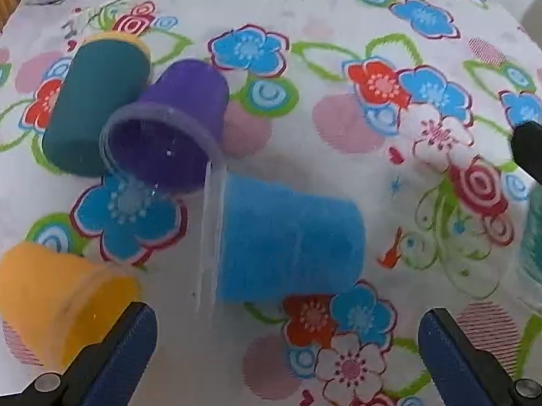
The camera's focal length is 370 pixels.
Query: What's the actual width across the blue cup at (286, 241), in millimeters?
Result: 52 millimeters wide.
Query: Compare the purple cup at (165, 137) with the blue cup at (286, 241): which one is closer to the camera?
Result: The blue cup is the nearer one.
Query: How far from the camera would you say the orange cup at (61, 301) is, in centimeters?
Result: Close to 13.7 centimeters.
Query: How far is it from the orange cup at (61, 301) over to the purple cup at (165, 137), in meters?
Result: The distance is about 0.120 meters.
